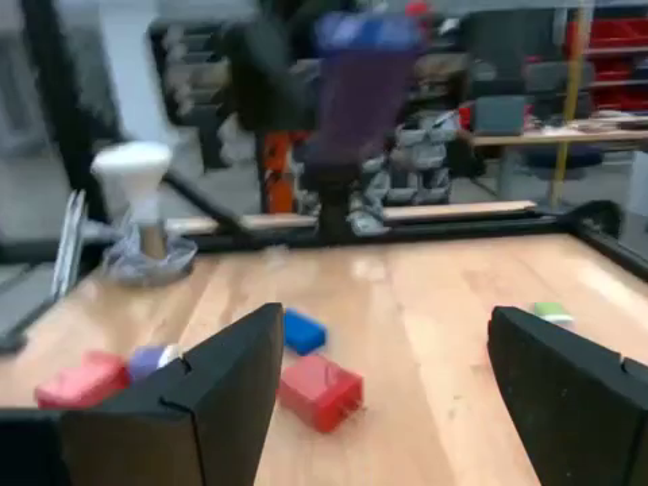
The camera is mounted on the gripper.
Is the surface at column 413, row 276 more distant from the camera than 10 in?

yes

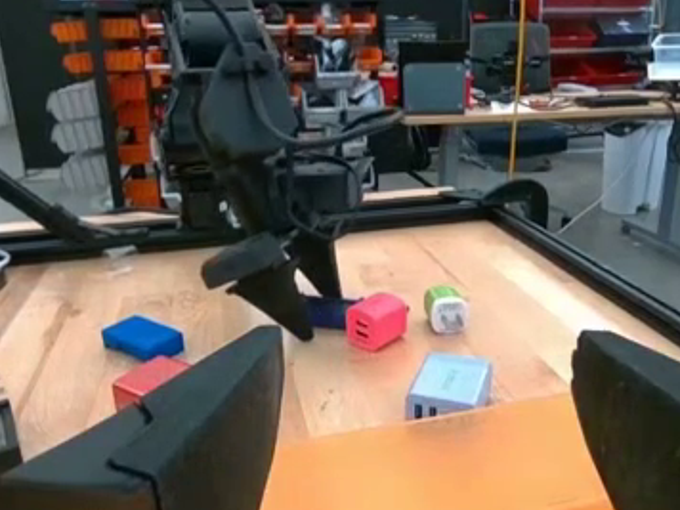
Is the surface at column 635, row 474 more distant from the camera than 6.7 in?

no

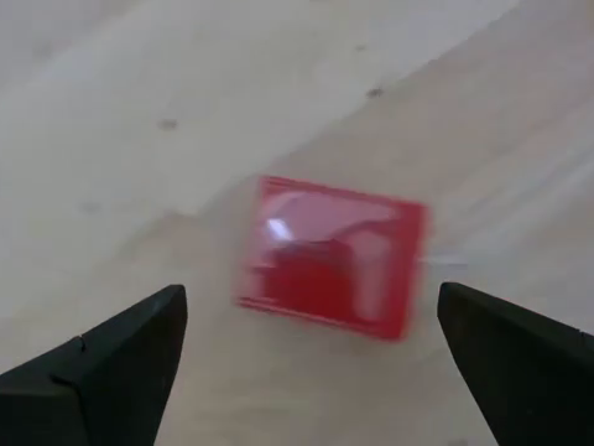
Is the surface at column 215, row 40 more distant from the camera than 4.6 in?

yes

